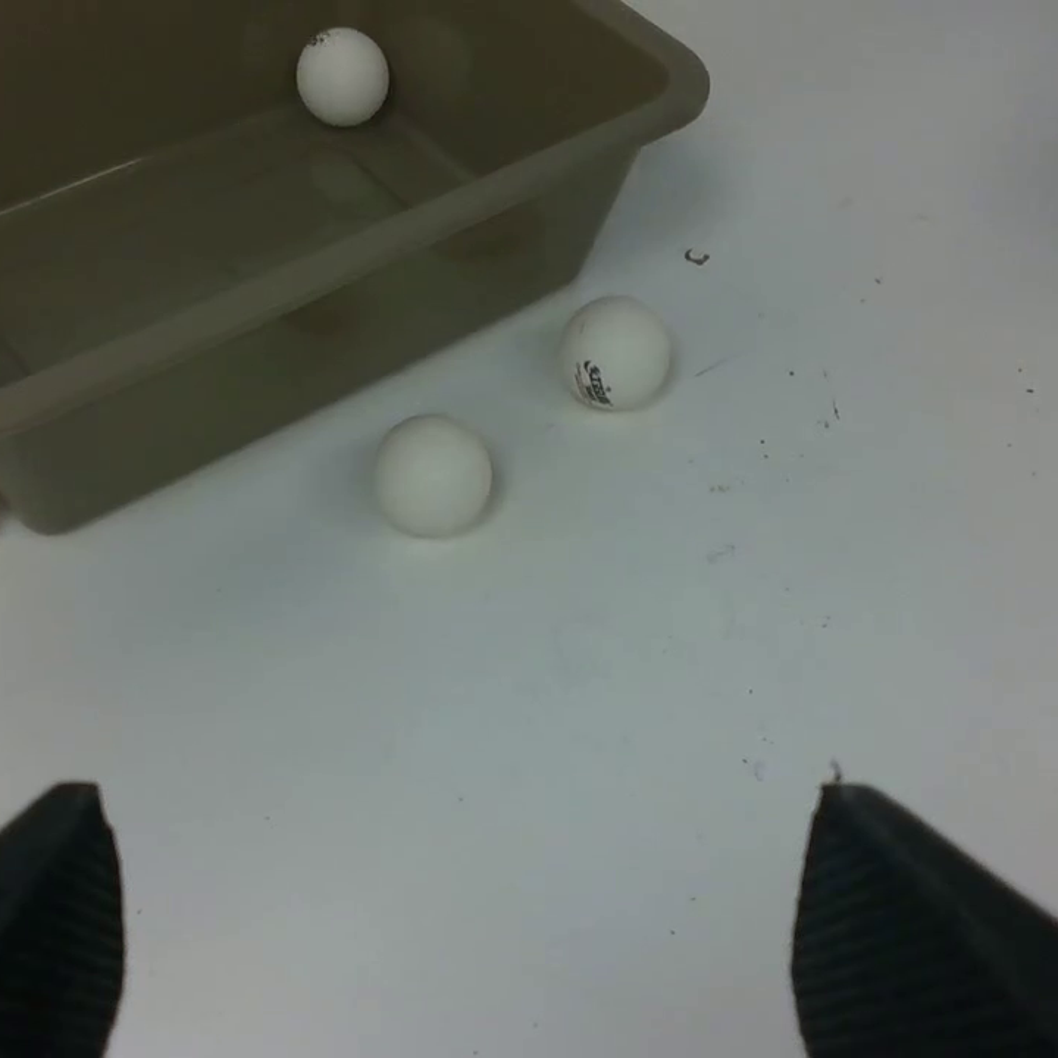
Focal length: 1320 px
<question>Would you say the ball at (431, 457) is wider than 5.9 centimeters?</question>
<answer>no</answer>
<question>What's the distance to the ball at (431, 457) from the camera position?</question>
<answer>42.4 centimeters</answer>
